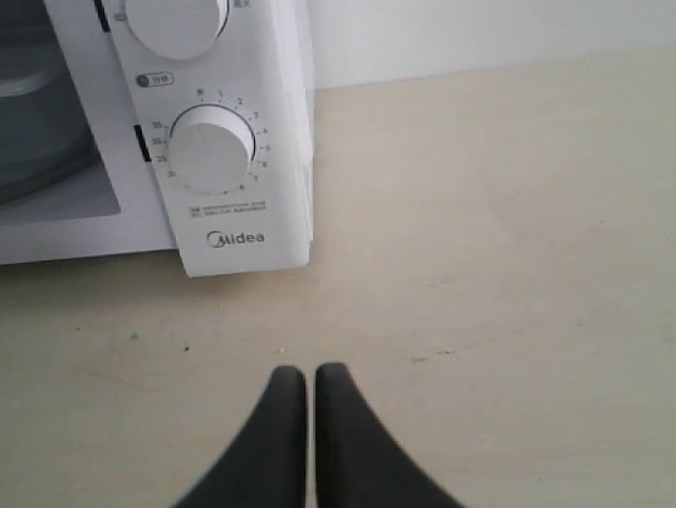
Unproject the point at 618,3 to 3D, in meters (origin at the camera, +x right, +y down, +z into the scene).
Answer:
(0.281, -0.252, 0.636)

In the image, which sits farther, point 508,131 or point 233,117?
point 508,131

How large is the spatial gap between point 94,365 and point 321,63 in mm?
417

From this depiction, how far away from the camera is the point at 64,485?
0.308m

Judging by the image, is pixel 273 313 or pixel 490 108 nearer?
pixel 273 313

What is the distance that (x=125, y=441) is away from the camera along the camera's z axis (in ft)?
1.072

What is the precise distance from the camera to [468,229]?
0.448 meters

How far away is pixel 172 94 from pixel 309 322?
0.517 ft

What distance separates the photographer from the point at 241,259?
0.391m

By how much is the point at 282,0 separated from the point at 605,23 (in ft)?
1.503

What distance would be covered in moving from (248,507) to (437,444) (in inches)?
10.02

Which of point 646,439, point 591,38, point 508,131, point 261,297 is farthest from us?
point 591,38

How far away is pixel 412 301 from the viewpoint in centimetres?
39.4

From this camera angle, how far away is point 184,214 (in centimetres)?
36.8

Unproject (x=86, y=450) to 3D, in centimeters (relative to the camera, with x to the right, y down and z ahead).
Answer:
(-13.2, 10.3, 32.4)

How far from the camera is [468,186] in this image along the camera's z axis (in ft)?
1.619

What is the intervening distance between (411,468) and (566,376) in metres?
0.280

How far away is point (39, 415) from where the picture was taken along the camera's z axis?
13.61 inches

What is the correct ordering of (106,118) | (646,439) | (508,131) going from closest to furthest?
(646,439) → (106,118) → (508,131)

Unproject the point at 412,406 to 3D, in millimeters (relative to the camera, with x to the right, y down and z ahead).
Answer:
(39, 80, 329)

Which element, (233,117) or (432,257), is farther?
(432,257)

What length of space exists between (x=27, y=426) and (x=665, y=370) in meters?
0.343

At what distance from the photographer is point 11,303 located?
1.405 feet
